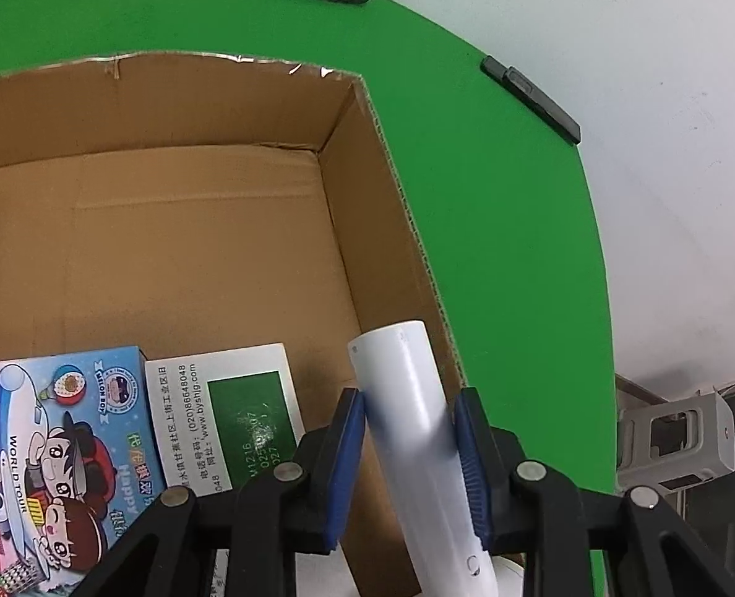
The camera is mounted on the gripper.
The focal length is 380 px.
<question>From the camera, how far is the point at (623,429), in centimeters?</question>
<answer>around 127.8 cm</answer>
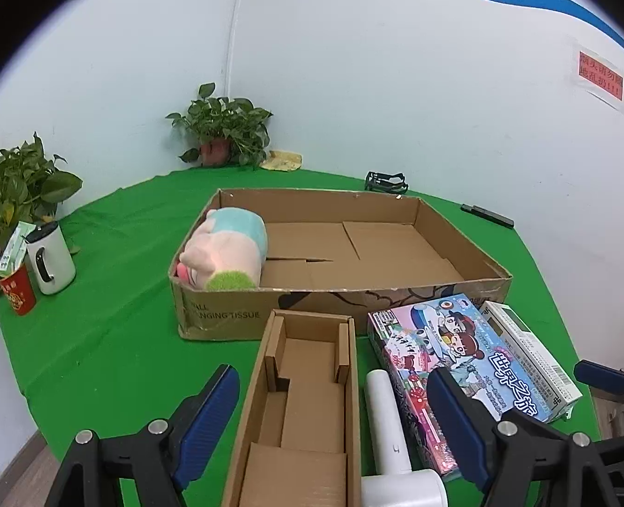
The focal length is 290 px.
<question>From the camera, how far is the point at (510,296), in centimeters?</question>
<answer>around 42.0 cm</answer>
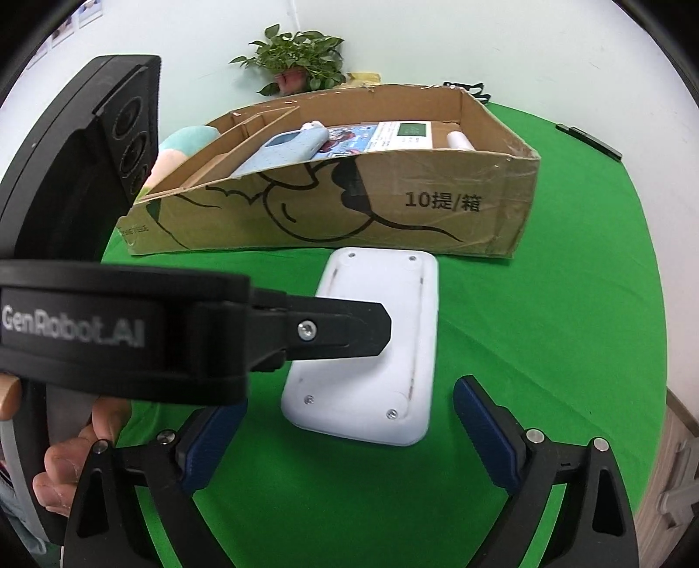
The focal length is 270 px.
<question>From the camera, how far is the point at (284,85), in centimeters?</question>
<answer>around 98.9 cm</answer>
